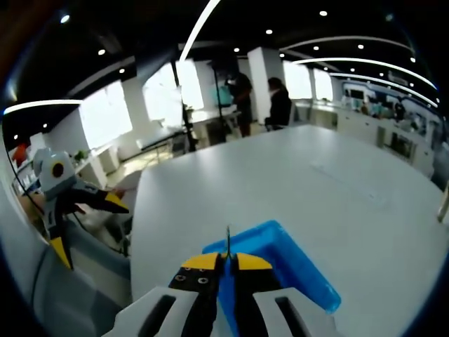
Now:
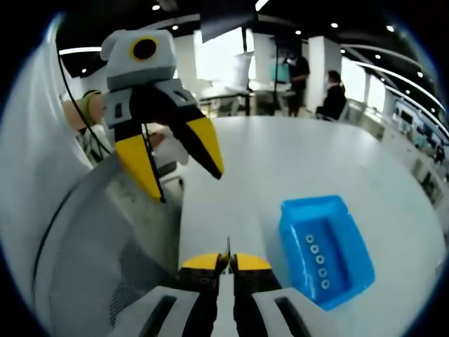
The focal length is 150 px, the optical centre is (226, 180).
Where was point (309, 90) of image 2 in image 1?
[256, 104]
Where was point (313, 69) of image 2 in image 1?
[256, 82]
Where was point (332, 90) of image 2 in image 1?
[275, 98]
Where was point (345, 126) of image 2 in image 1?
[295, 129]
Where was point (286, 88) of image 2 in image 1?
[232, 109]
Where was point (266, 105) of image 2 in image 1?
[217, 132]
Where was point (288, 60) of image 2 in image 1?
[229, 81]
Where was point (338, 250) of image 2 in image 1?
[291, 276]
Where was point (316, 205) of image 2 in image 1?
[249, 238]
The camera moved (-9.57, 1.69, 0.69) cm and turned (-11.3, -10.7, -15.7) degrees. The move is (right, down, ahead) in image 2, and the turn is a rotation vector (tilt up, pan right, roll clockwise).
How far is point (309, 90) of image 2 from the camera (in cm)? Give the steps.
Same point in image 1: (256, 104)
Lens distortion: too large to triangulate
Estimated depth ≈ 299.9 cm
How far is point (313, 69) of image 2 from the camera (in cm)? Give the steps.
Same point in image 1: (256, 82)
Lens distortion: too large to triangulate
Estimated depth ≈ 246.8 cm
